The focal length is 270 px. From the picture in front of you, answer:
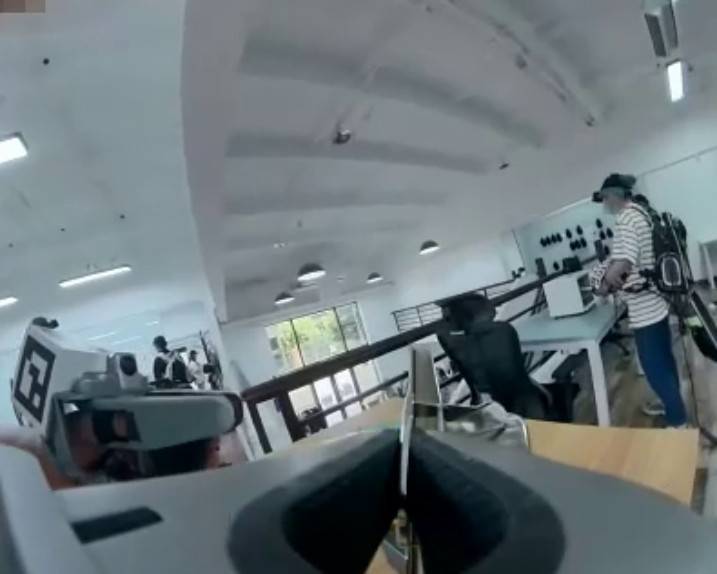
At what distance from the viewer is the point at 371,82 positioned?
8.715ft

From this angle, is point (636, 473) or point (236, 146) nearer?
point (636, 473)

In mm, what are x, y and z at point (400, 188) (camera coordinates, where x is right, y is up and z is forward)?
(845, 2104, 5567)

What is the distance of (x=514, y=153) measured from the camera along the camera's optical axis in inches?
192.56

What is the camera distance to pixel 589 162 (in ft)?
12.818

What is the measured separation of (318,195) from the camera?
199.73 inches

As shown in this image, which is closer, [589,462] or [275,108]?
[589,462]

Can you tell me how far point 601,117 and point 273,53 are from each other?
5.235 metres

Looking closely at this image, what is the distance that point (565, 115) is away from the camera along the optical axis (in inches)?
138.20

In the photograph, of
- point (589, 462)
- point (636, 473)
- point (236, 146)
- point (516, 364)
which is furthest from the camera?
point (236, 146)

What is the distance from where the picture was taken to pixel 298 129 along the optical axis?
3228 millimetres

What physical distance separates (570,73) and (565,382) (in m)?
3.929

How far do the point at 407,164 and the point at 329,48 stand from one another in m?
2.662

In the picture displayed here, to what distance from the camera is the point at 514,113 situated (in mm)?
3478

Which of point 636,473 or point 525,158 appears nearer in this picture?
point 636,473

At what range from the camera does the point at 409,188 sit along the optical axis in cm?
564.9

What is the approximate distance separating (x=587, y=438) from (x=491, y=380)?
715 mm

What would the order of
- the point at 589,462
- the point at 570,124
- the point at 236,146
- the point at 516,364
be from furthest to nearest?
1. the point at 570,124
2. the point at 236,146
3. the point at 516,364
4. the point at 589,462

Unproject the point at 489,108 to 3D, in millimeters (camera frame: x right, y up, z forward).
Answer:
(1835, 2682, 3334)

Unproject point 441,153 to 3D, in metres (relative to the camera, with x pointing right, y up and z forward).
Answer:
(1.450, 2.442, 4.524)

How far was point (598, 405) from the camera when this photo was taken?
3.374 ft

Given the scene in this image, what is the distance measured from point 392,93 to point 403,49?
25.01 inches

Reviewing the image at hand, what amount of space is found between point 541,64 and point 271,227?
205.97 inches
